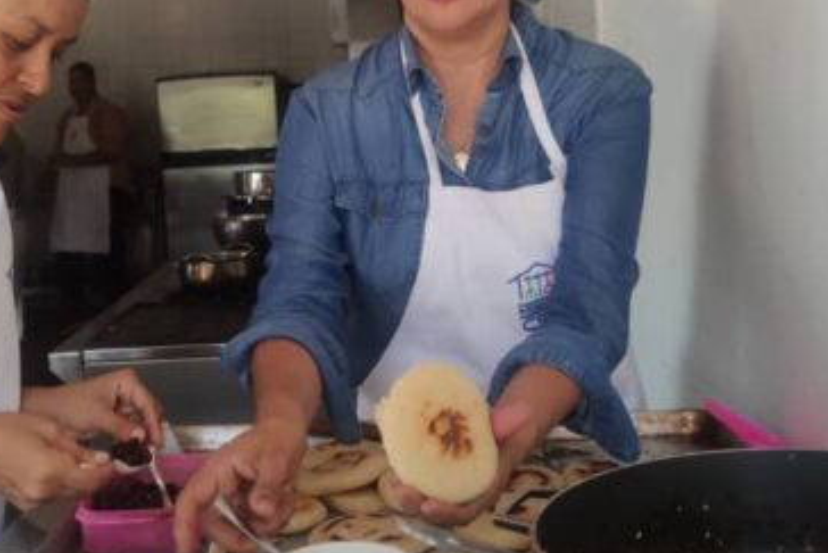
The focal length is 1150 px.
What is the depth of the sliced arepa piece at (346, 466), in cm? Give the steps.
Opposite edges: (297, 475), (386, 461)
Actual size ≈ 11.8 cm
Size in pixels = sqrt((386 - 297)^2 + (475 - 461)^2) = 90 px
Distance = focal length * actual size / size in pixels = 1150 * 11.8 / 90 = 150.8 cm
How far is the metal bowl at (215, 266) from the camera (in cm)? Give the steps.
Opposite edges: (178, 272), (261, 264)
Actual size ≈ 24.4 cm
Size in pixels = sqrt((261 - 178)^2 + (272 - 264)^2) = 83 px
Distance = focal length * actual size / size in pixels = 1150 * 24.4 / 83 = 338.1 cm
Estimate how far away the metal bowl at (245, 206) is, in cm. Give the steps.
Opposite edges: (223, 205), (274, 205)
Actual size ≈ 18.1 cm
Size in pixels = 274 - 223 = 51 px
Distance = focal length * actual size / size in pixels = 1150 * 18.1 / 51 = 408.1 cm
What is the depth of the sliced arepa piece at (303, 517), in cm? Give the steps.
Opposite edges: (278, 533), (326, 506)
Actual size ≈ 6.7 cm
Size in pixels = sqrt((326 - 278)^2 + (533 - 506)^2) = 55 px
Distance = focal length * actual size / size in pixels = 1150 * 6.7 / 55 = 140.1 cm
